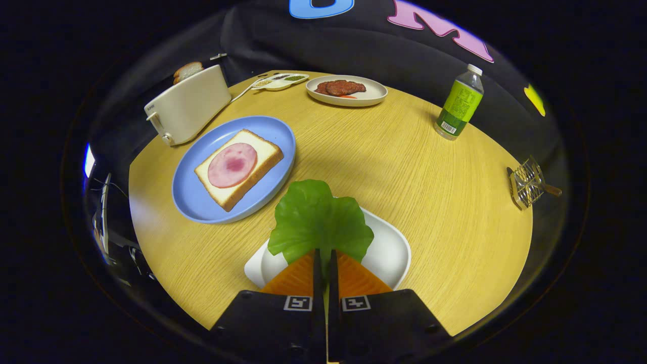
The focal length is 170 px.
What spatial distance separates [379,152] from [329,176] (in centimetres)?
9.2

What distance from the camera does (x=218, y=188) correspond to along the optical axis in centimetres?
17.9

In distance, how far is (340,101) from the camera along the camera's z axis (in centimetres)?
29.0

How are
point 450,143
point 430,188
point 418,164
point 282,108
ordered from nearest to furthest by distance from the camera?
point 430,188 → point 418,164 → point 450,143 → point 282,108

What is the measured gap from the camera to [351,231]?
149 millimetres

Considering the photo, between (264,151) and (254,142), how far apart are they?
0.095 feet

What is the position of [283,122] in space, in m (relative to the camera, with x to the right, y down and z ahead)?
(-0.066, -0.111, 0.221)

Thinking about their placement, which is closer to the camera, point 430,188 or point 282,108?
point 430,188

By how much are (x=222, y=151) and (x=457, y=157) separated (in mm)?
403

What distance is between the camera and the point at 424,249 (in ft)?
0.52

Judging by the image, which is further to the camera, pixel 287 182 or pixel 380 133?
pixel 380 133

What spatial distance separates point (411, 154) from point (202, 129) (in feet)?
1.48

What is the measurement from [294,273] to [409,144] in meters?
0.27

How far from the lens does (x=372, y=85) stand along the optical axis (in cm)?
35.5

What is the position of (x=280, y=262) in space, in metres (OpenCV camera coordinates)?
(-0.049, 0.086, 0.150)

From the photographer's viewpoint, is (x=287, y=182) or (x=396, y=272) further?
(x=287, y=182)

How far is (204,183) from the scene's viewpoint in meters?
0.18

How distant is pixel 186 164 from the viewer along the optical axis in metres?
0.20

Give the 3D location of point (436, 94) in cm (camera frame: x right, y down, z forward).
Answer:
(35.1, -34.8, 36.5)

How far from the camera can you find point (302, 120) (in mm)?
285

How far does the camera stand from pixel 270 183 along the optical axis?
20.2cm

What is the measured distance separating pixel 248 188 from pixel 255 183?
1.2 cm

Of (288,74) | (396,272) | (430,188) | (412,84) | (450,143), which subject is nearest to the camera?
(396,272)
